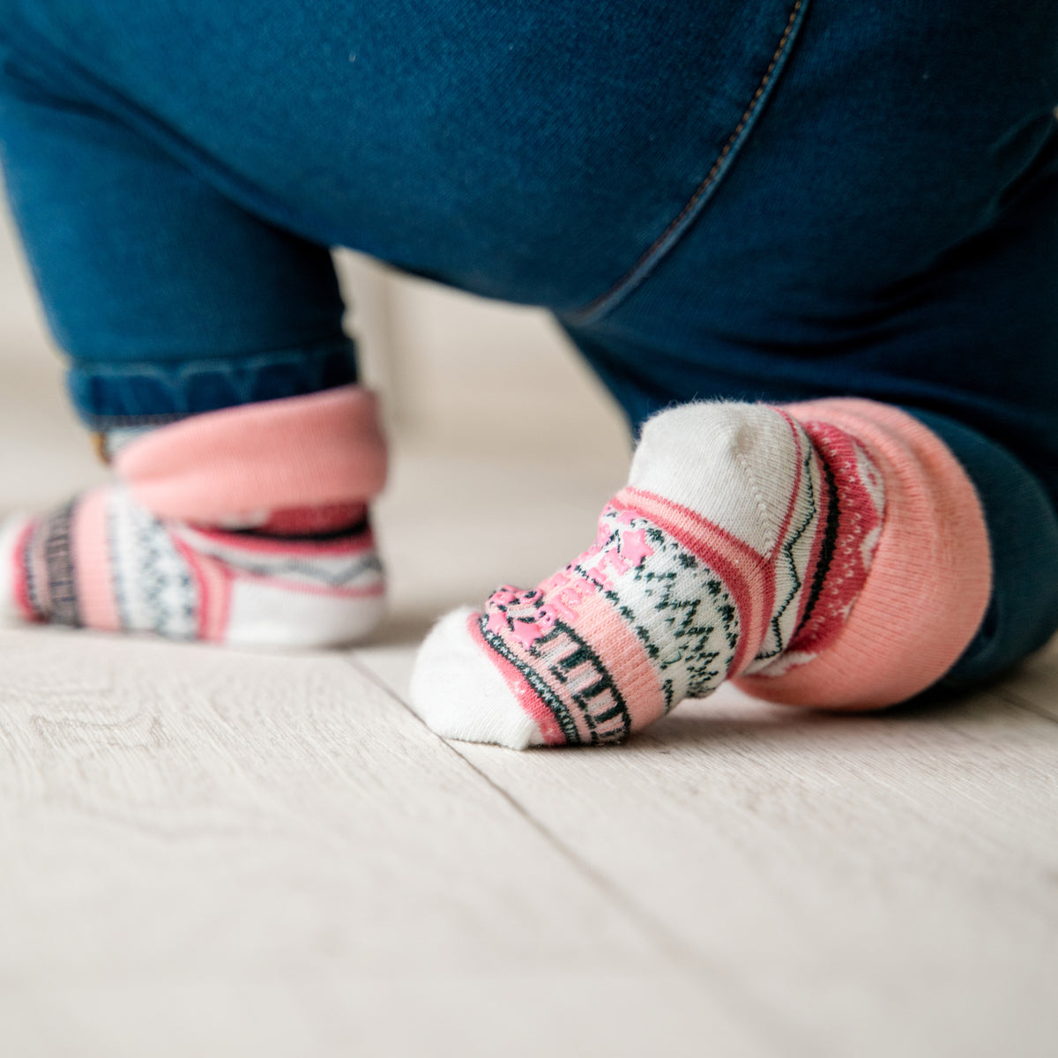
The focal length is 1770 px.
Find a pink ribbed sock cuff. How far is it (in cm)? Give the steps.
Position in the image: (900, 573)
Edge pixels: (871, 707), (926, 428)
Size in pixels = sqrt((926 - 871)^2 + (707 - 428)^2) = 284 px
True size ≈ 7.1 cm
Depth = focal length * true size / size in pixels = 1770 * 7.1 / 284 = 44.2 cm
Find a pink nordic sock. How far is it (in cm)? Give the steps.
Position in the image: (725, 578)
Edge pixels: (412, 697), (970, 490)
Size in pixels = sqrt((970 - 412)^2 + (697 - 490)^2) = 595 px
True size ≈ 14.2 cm
Depth = focal length * true size / size in pixels = 1770 * 14.2 / 595 = 42.2 cm
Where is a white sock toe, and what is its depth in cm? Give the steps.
Position in the image: (466, 689)
Edge pixels: (427, 636), (513, 748)
Size in pixels = sqrt((513 - 427)^2 + (748 - 636)^2) = 141 px
True size ≈ 3.4 cm
Depth = focal length * true size / size in pixels = 1770 * 3.4 / 141 = 42.7 cm
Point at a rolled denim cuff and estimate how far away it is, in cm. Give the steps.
Position in the image: (204, 384)
Edge pixels: (70, 398), (354, 363)
Size in pixels = sqrt((354 - 70)^2 + (398 - 363)^2) = 286 px
True size ≈ 8.4 cm
Depth = focal length * true size / size in pixels = 1770 * 8.4 / 286 = 52.0 cm
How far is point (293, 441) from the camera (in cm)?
51.7
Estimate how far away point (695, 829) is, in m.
0.38
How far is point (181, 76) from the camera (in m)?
0.45
